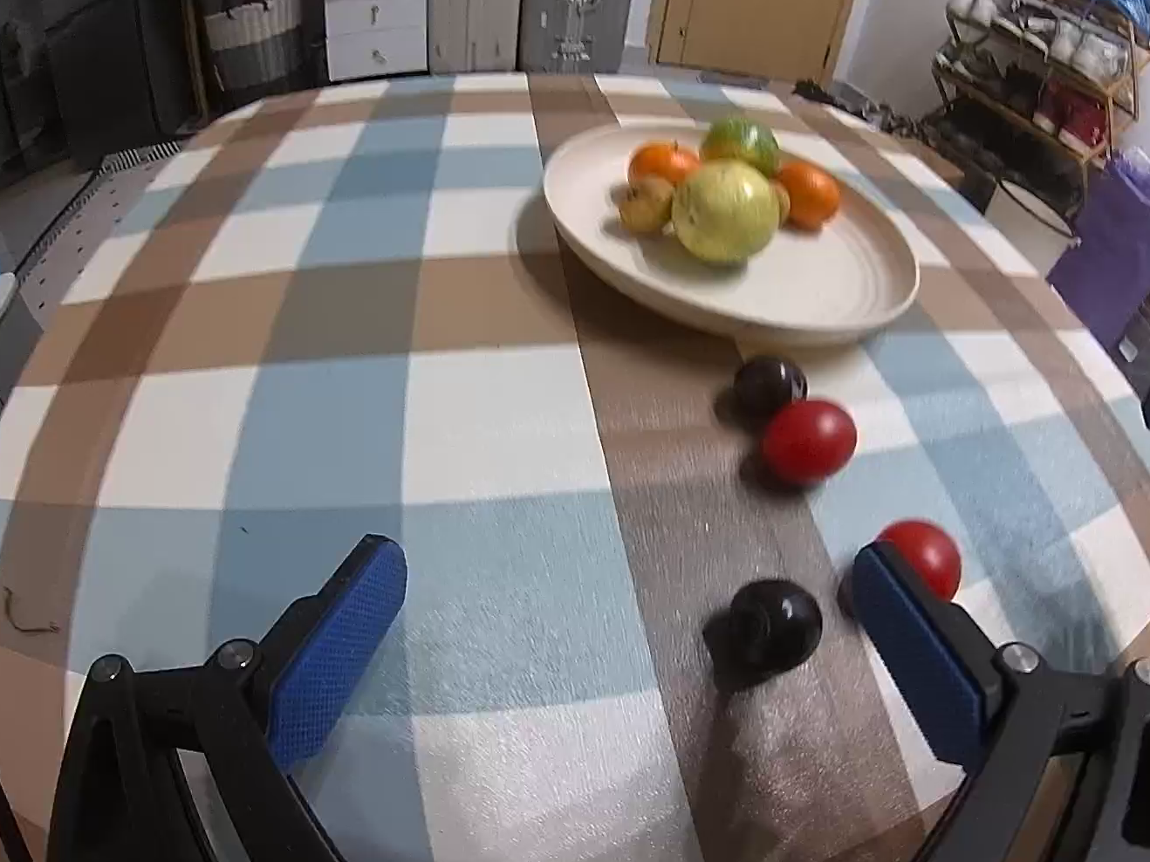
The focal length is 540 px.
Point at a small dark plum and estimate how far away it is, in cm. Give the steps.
Position in the image: (766, 384)
Edges: (735, 402), (797, 366)
Size in pixels = sqrt((797 - 735)^2 + (402 - 366)^2) = 72 px
Real size: about 3.0 cm
Depth = focal length * real size / size in pixels = 540 * 3.0 / 72 = 22.5 cm
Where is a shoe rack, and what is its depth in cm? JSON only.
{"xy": [965, 37], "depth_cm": 154.5}
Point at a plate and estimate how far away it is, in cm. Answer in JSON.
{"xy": [815, 289], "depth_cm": 29.5}
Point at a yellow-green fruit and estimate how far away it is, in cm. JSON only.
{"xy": [728, 202], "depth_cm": 25.3}
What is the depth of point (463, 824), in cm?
10.9
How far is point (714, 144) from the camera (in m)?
0.326
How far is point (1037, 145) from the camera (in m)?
1.372
